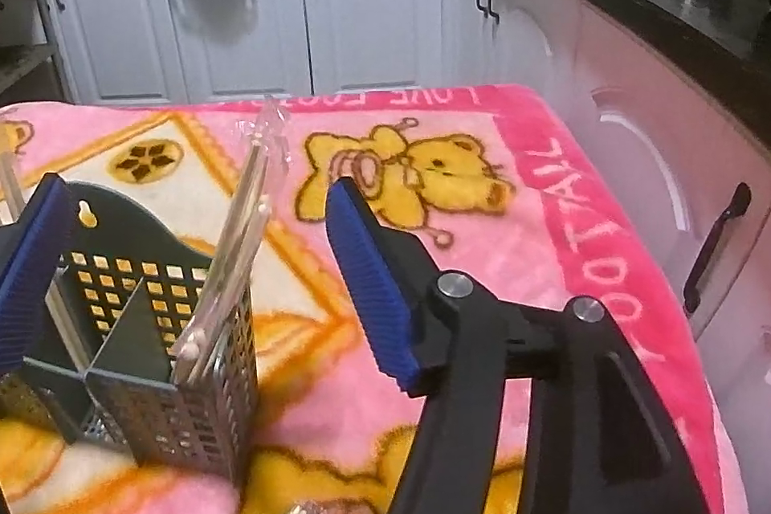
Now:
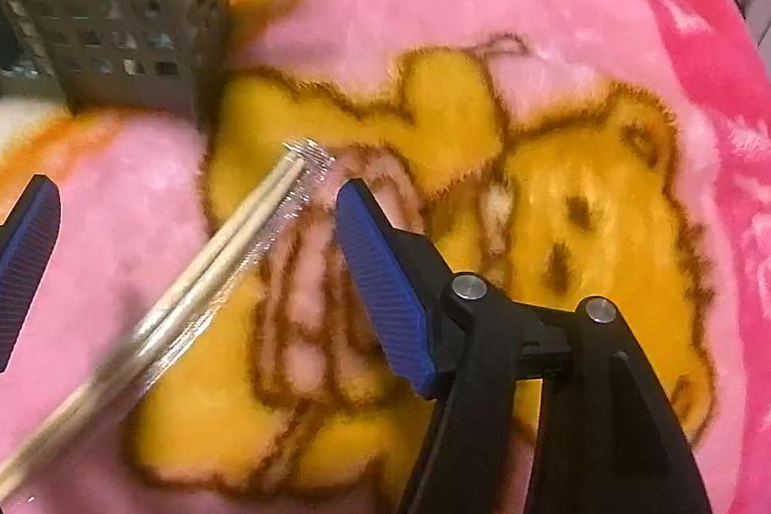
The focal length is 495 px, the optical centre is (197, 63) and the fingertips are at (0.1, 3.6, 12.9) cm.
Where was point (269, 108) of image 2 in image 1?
[284, 476]
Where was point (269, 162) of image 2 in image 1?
[282, 512]
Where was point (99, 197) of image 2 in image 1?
out of view
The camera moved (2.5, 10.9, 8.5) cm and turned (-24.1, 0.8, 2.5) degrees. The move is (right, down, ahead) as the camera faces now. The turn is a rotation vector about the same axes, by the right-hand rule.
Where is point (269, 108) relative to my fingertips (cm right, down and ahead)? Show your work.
Match in image 1: (284, 476)
Lens distortion: too large to triangulate
Depth ≈ 19.4 cm
Right of the camera = (x − centre x) × depth ÷ focal length = (269 − 197) × 19.4 ÷ 495 = 2.8 cm
Down from the camera = (y − centre y) × depth ÷ focal length = (108 − 63) × 19.4 ÷ 495 = 1.8 cm
From the fingertips = (right, down, depth) − fingertips = (2.8, 1.8, 19.4) − (0.1, 3.6, 12.9) = (2.7, -1.8, 6.5) cm
Between the fingers? no
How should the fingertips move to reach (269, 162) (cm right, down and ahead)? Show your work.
Match in image 1: (282, 512)
Lens distortion: too large to triangulate
Depth ≈ 18.0 cm
Right of the camera = (x − centre x) × depth ÷ focal length = (269 − 197) × 18.0 ÷ 495 = 2.6 cm
Down from the camera = (y − centre y) × depth ÷ focal length = (162 − 63) × 18.0 ÷ 495 = 3.6 cm
From the fingertips = (right, down, depth) − fingertips = (2.6, 3.6, 18.0) − (0.1, 3.6, 12.9) = (2.5, 0.0, 5.1) cm
Between the fingers? no
